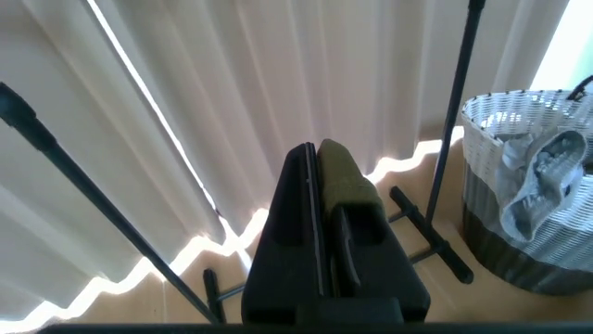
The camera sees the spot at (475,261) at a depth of 908 mm.
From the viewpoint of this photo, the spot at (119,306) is 997 mm away.
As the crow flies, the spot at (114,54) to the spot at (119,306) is 838 mm.
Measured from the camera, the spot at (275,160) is 946 mm away.
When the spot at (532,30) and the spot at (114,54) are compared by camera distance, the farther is the spot at (532,30).
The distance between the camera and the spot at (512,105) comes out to 781 mm.
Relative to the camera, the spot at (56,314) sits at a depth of 1013 mm.
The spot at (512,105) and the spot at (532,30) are 467 mm apart.
